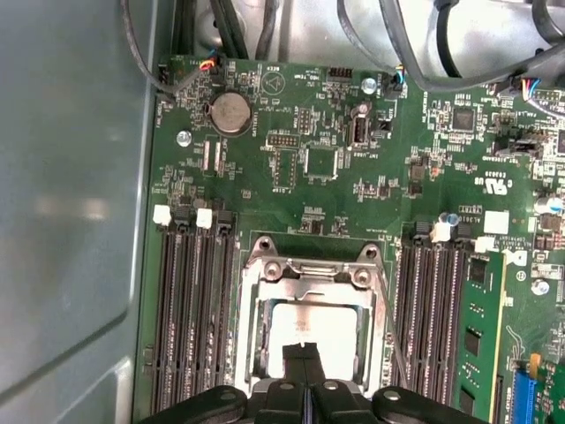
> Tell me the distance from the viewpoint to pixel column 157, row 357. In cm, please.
18.1
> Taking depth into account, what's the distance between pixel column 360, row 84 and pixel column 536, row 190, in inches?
4.3
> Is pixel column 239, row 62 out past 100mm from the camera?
Yes
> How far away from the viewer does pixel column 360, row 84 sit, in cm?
18.4
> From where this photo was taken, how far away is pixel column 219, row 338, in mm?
182
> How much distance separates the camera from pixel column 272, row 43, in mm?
199
